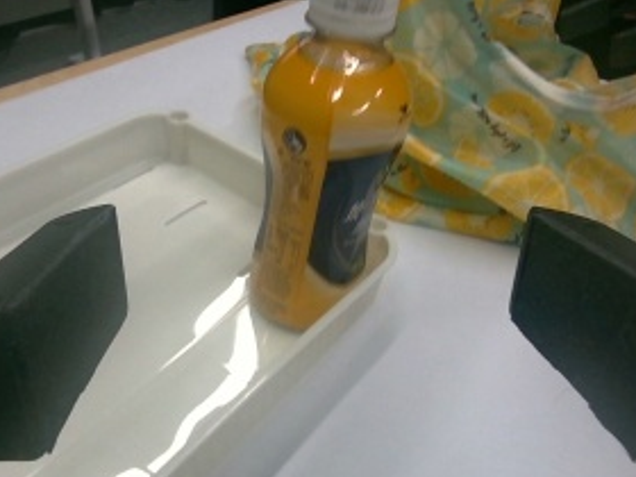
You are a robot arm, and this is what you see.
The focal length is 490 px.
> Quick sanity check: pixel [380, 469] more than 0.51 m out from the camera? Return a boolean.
false
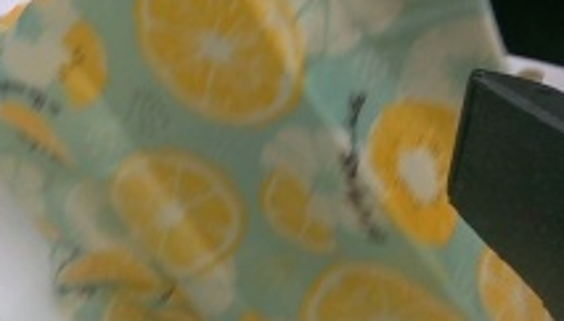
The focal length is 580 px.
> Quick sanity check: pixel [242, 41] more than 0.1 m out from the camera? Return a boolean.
true
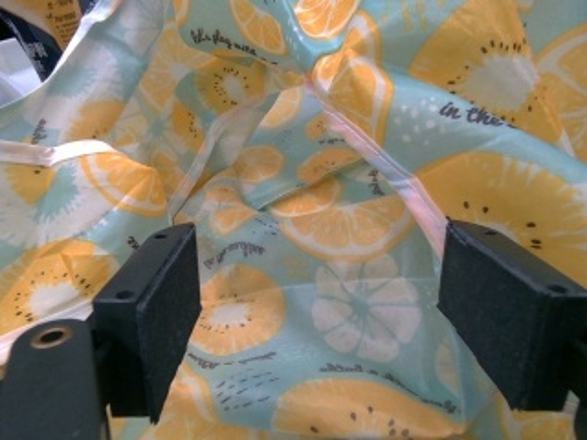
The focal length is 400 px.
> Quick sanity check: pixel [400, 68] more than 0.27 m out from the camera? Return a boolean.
false
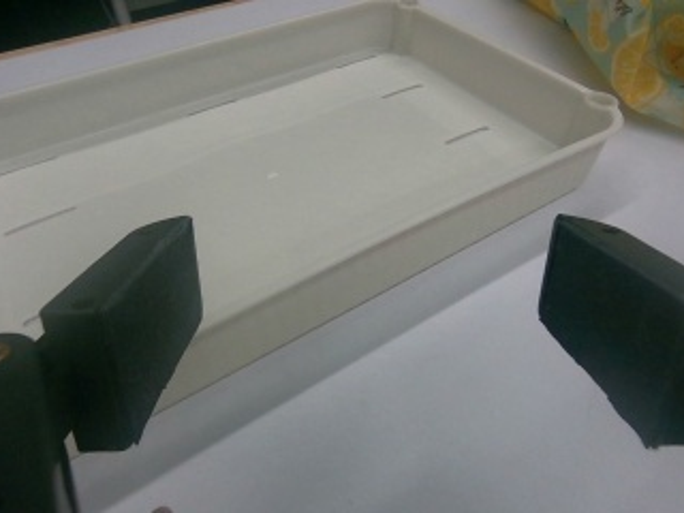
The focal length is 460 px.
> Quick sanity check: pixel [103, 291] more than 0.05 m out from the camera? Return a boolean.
true
